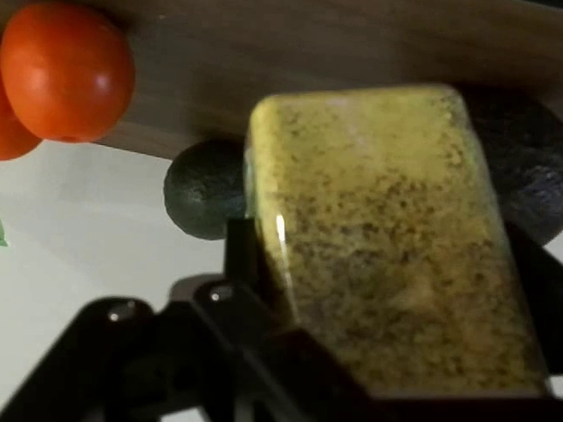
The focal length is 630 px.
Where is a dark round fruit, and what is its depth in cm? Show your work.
Location: (205, 180)
Edge pixels: (202, 143), (205, 239)
Span in the image = √((205 − 202)² + (239 − 143)²) = 96 px
True span ≈ 6.3 cm
Distance = focal length × true span / span in the image = 630 × 6.3 / 96 = 41.3 cm
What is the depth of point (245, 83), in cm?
32.3
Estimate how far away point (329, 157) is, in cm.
14.9
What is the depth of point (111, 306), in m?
0.115
